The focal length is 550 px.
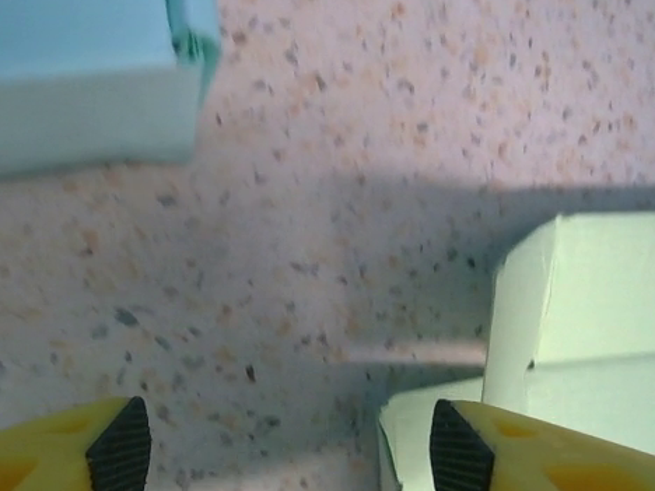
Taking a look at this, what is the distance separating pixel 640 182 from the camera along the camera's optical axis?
0.505 feet

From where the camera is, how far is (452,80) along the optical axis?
13.7 cm

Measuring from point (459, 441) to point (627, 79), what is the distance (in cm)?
12.1

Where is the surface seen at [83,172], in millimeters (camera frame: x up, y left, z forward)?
(15, 51, 110)

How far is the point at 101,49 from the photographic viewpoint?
2.85 inches

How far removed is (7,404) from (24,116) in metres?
0.060

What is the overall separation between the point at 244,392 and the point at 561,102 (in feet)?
0.360

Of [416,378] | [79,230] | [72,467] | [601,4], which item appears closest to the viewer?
[72,467]

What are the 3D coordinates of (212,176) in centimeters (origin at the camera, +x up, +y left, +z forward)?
(1.5, 2.6, 11.9)

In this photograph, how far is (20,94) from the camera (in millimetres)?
73

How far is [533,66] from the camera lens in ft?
0.475

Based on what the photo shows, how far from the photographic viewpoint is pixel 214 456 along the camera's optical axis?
0.117 m

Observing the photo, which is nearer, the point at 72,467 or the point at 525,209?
the point at 72,467

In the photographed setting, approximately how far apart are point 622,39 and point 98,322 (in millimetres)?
154

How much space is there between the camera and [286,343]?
0.122 m

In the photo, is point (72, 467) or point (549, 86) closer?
point (72, 467)

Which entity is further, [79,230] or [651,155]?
[651,155]

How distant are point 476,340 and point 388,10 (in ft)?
0.274

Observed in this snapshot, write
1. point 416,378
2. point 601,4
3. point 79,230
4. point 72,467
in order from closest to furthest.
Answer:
1. point 72,467
2. point 79,230
3. point 416,378
4. point 601,4

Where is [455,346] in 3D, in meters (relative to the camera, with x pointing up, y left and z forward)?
(-0.024, -0.031, 0.135)

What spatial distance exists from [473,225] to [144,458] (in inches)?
3.59

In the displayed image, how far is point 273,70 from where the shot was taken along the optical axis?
0.405ft

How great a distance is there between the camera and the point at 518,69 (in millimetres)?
143
